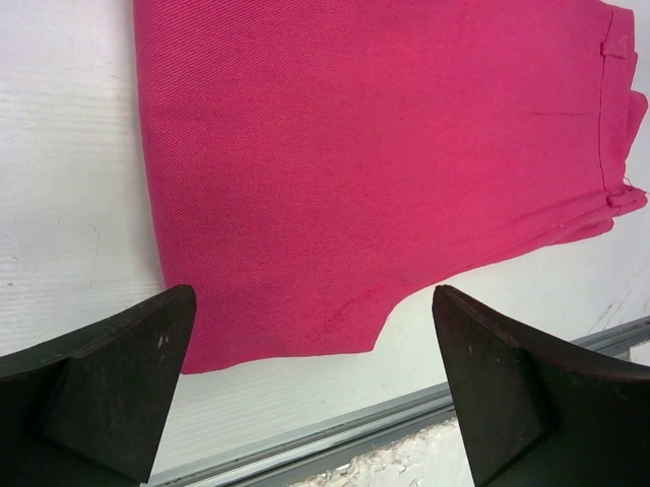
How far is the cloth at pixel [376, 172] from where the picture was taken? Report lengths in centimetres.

27.4

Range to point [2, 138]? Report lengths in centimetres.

18.4

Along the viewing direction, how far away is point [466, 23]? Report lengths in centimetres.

28.9

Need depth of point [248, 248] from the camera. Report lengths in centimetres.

23.0

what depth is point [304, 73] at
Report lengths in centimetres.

23.7

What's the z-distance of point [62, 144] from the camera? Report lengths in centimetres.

19.6

